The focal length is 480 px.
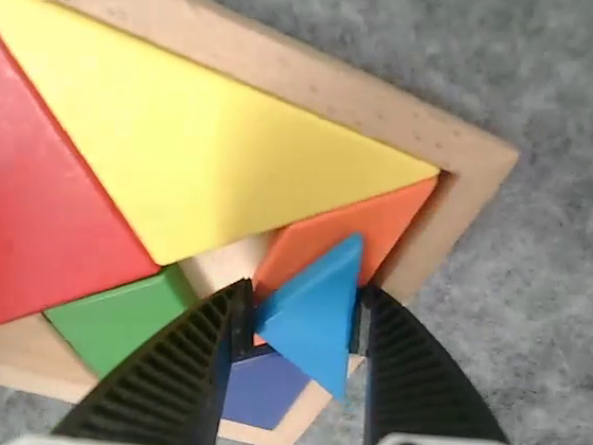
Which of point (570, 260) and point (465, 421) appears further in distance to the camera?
point (570, 260)

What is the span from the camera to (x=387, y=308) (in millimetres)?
115

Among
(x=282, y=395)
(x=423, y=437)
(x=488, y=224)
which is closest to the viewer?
(x=423, y=437)

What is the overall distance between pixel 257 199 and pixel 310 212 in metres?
0.013

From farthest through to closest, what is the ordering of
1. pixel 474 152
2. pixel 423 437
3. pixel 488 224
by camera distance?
pixel 488 224 > pixel 474 152 > pixel 423 437

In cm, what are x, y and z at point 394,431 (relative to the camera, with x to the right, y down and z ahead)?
(1.6, 3.5, 8.2)

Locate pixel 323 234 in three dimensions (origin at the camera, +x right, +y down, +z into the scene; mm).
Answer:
(6, 3, 115)

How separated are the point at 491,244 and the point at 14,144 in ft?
0.386

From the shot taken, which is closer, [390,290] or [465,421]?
[465,421]

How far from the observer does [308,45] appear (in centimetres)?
10.0

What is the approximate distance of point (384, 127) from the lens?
101 millimetres

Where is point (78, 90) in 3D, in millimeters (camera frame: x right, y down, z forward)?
(-44, -27, 96)

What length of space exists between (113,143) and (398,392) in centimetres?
7.7

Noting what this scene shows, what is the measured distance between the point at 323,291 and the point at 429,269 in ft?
0.100

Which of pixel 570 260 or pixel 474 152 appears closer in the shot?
pixel 474 152

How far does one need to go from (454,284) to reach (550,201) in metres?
0.033

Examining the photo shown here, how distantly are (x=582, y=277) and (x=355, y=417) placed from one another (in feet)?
0.286

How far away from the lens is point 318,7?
96 mm

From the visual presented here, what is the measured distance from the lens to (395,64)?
0.335 ft

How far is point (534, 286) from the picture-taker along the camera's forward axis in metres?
0.138

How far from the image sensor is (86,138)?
0.102 meters

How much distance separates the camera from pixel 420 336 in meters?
0.105

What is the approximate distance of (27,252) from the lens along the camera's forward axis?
0.118 metres
